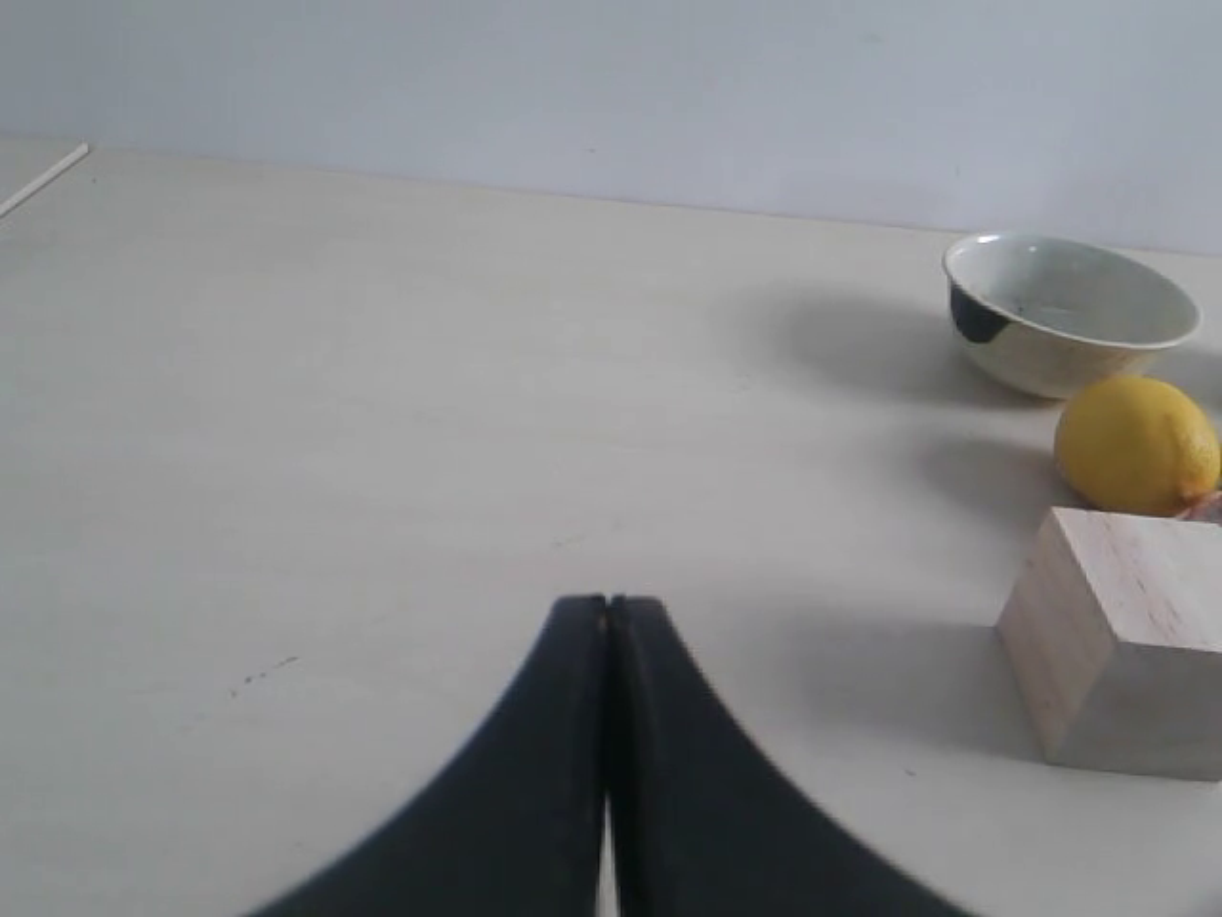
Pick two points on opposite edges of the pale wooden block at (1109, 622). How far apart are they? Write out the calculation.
Real size ≈ 8.1 cm
Edge pixels: (1109, 514), (1109, 770)
Size in the image = 770 − 514 = 256 px
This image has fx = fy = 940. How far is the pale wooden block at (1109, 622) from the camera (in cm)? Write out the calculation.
Distance from the camera = focal length × real size ÷ size in the image = 940 × 8.1 ÷ 256 = 29.7 cm
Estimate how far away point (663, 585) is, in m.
0.362
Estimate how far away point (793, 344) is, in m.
0.526
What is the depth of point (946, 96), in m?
0.627
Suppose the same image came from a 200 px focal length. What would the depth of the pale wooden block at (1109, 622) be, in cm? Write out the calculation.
Distance from the camera = focal length × real size ÷ size in the image = 200 × 8.1 ÷ 256 = 6.3 cm
